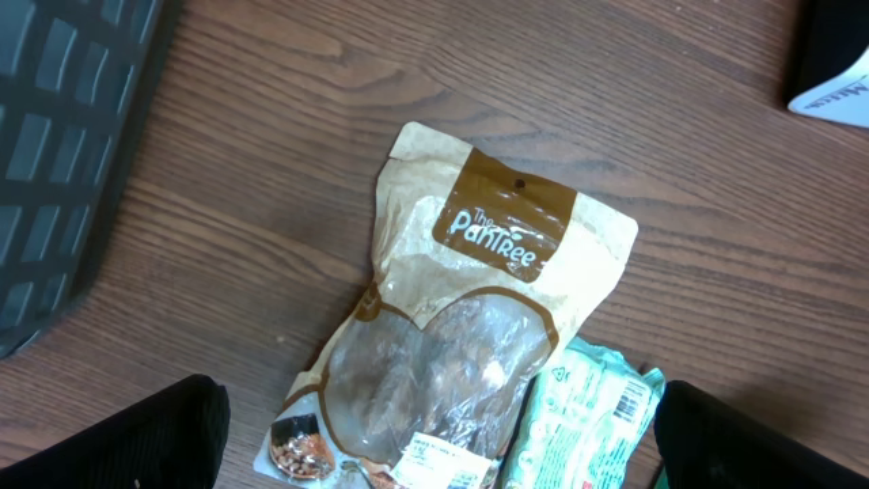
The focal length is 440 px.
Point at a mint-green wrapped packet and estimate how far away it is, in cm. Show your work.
Position in the image: (585, 417)
Endpoints: (525, 406), (635, 450)
Apparent span = sqrt((635 - 525)^2 + (450 - 406)^2) = 118 px
Actual span ≈ 7.3 cm
Depth = focal length * actual span / apparent span = 440 * 7.3 / 118 = 27.2 cm
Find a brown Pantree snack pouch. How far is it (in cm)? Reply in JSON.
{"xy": [462, 326], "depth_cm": 24.6}
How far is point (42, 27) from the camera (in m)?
0.15
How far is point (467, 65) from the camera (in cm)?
27.3
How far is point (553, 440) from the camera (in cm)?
26.7
